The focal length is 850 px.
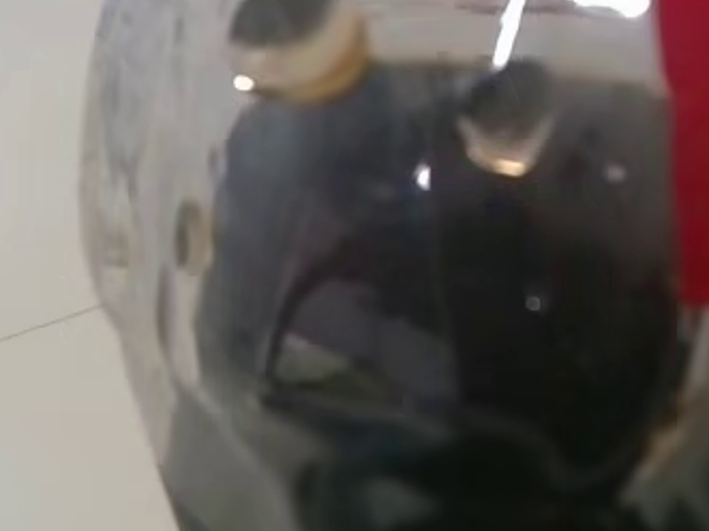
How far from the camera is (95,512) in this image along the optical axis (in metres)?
0.210

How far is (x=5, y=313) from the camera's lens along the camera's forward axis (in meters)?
0.275

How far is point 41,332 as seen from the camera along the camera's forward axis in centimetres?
26.8

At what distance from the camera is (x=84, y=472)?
221 mm
